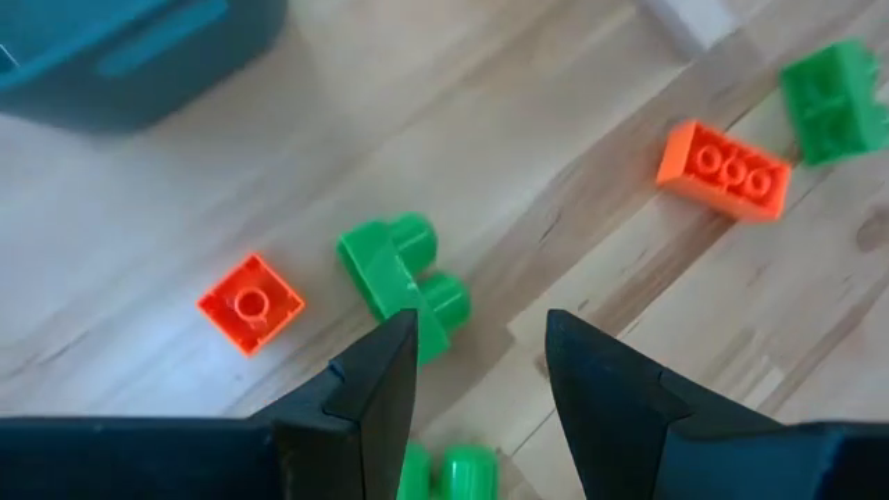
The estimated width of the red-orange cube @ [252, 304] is 3.0 cm.
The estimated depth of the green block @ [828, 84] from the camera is 25.1 cm.
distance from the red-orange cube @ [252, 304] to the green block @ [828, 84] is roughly 32.5 cm
